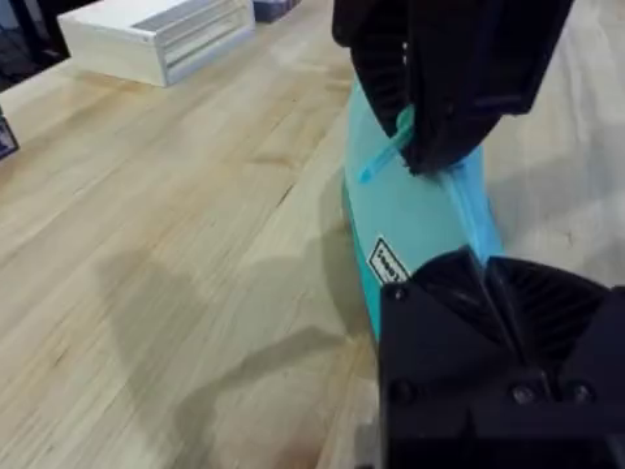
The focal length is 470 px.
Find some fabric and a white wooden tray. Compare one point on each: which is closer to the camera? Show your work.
Fabric: at (472, 211), depth ≈ 21.0 cm
White wooden tray: at (168, 30), depth ≈ 50.3 cm
Comparison: 21.0 < 50.3
Answer: fabric
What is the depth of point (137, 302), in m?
0.281
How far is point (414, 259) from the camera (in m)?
0.225
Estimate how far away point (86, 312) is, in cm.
27.3
